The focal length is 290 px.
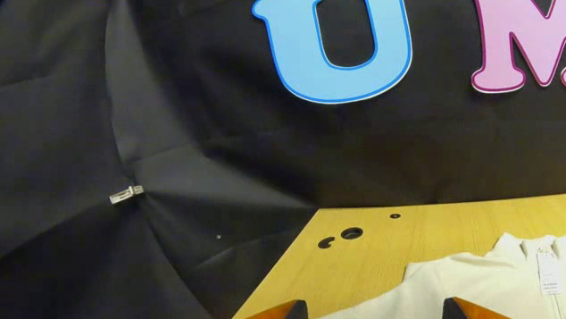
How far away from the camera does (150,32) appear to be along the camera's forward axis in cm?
68.0

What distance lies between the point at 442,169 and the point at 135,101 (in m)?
0.797

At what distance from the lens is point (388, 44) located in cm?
46.8

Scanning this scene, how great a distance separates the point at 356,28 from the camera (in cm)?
48.1

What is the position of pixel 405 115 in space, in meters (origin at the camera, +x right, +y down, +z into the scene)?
(0.238, -0.102, 0.522)

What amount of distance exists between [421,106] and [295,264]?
444 mm

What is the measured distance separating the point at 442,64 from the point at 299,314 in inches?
20.14

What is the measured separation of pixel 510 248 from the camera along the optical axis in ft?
1.178

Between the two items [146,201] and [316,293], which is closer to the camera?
[316,293]

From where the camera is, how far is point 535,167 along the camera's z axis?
0.438 meters

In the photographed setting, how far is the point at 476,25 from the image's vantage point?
37.6cm

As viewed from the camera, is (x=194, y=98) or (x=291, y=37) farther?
(x=194, y=98)

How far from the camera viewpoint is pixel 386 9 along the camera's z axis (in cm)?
43.9

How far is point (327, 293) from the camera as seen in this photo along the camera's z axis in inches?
17.39

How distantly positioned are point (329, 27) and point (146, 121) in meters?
0.528

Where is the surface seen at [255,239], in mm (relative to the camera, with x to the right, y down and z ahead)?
(-87, 252, 790)

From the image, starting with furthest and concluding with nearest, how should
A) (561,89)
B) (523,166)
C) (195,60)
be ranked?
(195,60)
(523,166)
(561,89)

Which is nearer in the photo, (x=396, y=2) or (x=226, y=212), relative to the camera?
(x=396, y=2)

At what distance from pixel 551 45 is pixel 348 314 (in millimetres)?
659

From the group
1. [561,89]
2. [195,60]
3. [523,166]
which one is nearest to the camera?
[561,89]

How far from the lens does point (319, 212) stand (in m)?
0.759

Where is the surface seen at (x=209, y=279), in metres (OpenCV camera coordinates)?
(-0.232, 0.370, 0.736)

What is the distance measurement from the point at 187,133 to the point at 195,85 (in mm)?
148
